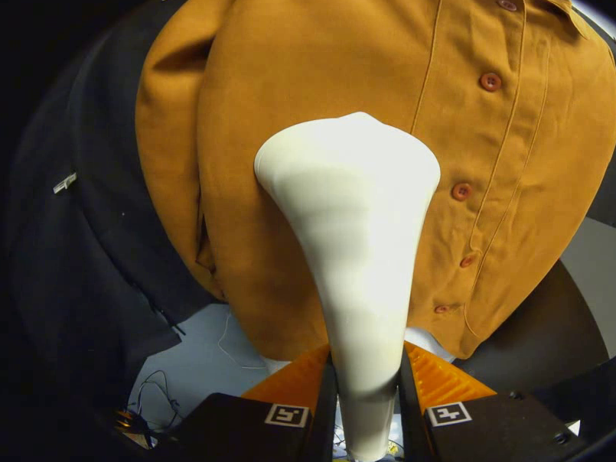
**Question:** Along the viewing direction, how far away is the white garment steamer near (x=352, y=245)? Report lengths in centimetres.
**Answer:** 11.5 cm

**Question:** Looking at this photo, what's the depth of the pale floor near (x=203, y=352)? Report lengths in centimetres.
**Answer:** 106.0 cm

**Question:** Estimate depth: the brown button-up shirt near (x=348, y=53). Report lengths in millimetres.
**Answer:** 106 mm

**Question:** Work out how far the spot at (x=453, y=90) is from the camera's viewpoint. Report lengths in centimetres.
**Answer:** 11.2 cm

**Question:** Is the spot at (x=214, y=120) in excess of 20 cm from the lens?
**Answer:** Nope

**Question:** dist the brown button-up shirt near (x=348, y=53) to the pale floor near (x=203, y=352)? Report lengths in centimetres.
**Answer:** 137.5 cm

